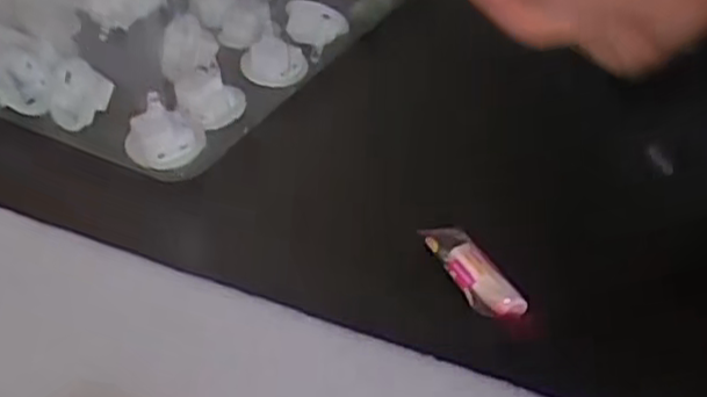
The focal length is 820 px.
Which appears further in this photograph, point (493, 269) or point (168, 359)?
point (493, 269)

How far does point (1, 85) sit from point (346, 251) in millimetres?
182

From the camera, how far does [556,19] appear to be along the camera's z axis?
8.44 inches

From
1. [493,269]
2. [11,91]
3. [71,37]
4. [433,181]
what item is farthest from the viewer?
[71,37]

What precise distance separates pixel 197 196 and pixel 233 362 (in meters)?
0.13

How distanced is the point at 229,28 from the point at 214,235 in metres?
0.12

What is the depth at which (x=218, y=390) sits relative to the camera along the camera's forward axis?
0.879 ft

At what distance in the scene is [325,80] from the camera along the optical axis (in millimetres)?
387

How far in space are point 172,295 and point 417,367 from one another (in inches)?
3.69

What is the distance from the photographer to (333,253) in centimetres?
40.0

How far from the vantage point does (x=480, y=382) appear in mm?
268

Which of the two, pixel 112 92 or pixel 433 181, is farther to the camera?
pixel 112 92

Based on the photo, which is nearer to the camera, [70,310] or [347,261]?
[70,310]

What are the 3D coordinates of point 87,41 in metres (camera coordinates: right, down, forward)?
(-0.146, -0.086, 0.444)

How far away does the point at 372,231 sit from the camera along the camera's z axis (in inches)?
15.40

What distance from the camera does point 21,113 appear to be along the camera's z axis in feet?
1.26

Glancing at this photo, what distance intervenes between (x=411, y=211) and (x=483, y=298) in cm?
7.9

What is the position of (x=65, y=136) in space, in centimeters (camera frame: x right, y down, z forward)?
(-13.4, -2.9, 37.7)

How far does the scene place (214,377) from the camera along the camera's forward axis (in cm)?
27.2

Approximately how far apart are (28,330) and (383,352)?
124 millimetres

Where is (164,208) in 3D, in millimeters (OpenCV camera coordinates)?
(-94, 5, 401)

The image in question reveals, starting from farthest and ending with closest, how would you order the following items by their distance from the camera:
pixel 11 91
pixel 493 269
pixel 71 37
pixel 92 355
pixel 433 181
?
1. pixel 71 37
2. pixel 11 91
3. pixel 433 181
4. pixel 493 269
5. pixel 92 355

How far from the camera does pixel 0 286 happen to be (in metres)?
0.30
